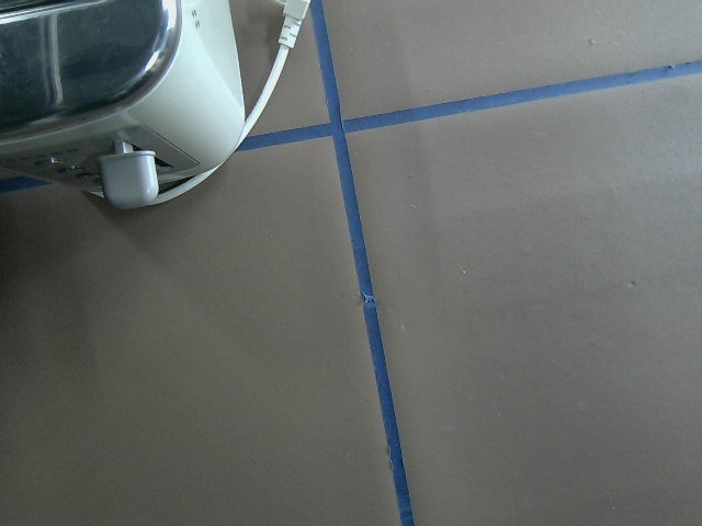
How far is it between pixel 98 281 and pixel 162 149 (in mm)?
159

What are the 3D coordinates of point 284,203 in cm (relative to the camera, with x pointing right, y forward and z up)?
(-5.1, 38.8, 4.8)

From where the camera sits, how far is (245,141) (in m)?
0.387

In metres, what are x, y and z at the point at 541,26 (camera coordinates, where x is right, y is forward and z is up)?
(0.146, 0.393, 0.185)

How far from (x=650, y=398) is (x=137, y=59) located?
41.7cm

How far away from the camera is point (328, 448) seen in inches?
15.37

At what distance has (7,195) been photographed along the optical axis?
0.382 metres

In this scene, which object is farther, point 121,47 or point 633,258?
point 633,258

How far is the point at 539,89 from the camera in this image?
0.393 m

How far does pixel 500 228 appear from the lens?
0.393m

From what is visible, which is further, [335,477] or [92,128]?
[335,477]

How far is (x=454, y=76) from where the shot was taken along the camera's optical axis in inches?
15.40

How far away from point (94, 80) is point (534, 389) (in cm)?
35.4

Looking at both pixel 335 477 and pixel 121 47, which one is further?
pixel 335 477

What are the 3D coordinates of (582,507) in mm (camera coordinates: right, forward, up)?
(180, 397, -189)

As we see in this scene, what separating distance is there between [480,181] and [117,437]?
338 mm

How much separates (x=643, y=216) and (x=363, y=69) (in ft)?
0.802

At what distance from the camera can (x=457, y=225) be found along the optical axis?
1.287ft

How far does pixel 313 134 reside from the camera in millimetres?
389

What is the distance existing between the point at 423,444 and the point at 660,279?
8.83 inches

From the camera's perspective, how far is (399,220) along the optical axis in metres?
0.391
